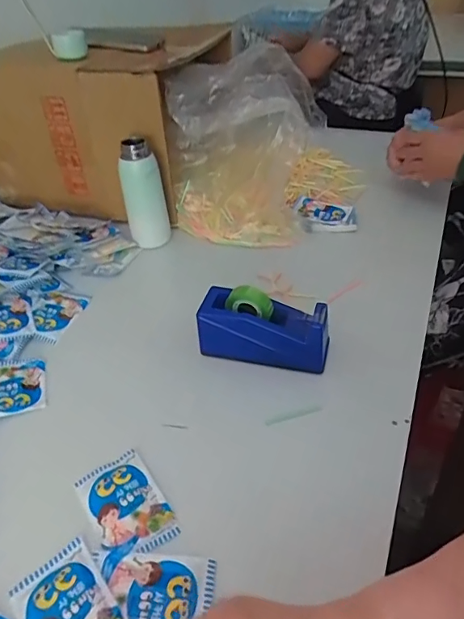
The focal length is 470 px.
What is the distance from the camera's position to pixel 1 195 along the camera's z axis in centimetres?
90.6

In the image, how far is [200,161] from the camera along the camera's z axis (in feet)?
2.720

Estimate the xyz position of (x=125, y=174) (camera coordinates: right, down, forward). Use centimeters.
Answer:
(-16.0, -20.3, 70.5)

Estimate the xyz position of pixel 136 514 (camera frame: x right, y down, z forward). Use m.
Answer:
(-0.084, 0.181, 0.412)

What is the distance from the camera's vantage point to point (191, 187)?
785mm

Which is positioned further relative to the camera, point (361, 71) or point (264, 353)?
point (361, 71)

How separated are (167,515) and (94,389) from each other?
19.6 centimetres

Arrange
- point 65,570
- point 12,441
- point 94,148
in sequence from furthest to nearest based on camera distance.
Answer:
point 94,148, point 12,441, point 65,570

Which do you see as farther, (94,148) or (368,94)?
(368,94)

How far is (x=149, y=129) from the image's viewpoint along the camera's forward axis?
722 mm

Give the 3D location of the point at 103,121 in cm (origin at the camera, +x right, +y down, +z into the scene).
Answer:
(-20.3, -29.6, 73.7)

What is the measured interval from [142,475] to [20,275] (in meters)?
0.368

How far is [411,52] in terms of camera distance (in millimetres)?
1292

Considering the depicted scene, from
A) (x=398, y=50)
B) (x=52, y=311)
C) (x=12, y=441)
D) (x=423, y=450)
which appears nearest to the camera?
(x=12, y=441)

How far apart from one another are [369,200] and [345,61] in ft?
2.309

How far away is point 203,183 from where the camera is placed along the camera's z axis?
0.849 m

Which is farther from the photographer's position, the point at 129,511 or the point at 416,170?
the point at 416,170

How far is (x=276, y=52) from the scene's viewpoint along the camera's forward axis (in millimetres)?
908

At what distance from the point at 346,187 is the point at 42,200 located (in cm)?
57.9

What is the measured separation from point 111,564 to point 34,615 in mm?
64

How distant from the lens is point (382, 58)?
4.286 ft

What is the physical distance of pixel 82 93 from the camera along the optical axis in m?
0.715

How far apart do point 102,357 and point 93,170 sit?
0.370 meters
